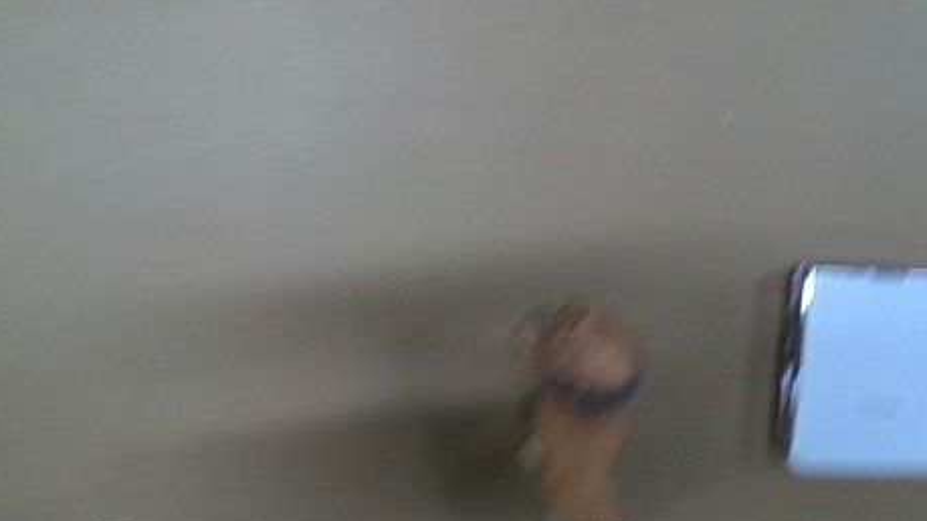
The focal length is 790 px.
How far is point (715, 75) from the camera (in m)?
0.32
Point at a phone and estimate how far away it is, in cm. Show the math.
Location: (871, 368)
Edge pixels: (855, 477), (878, 268)
Size in the image = √((878 - 855)² + (477 - 268)²) = 210 px
True size ≈ 8.9 cm
Distance = focal length · true size / size in the image = 790 · 8.9 / 210 = 33.5 cm
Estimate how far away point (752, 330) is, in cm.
33.2
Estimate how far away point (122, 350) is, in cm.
30.9
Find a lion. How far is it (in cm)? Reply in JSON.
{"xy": [578, 412], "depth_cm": 27.8}
